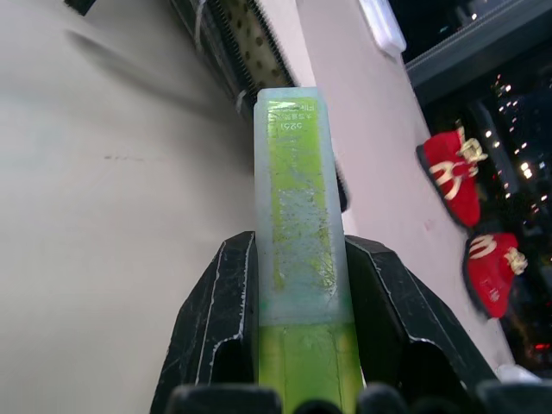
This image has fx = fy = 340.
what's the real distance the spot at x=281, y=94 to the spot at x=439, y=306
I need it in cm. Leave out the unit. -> 7
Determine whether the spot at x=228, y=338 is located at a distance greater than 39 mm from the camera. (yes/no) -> yes
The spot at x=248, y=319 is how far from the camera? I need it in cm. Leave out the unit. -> 6
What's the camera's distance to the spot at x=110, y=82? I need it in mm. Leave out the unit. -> 178
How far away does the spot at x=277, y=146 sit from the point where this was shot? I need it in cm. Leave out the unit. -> 10
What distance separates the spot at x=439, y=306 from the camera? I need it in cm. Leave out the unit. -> 6
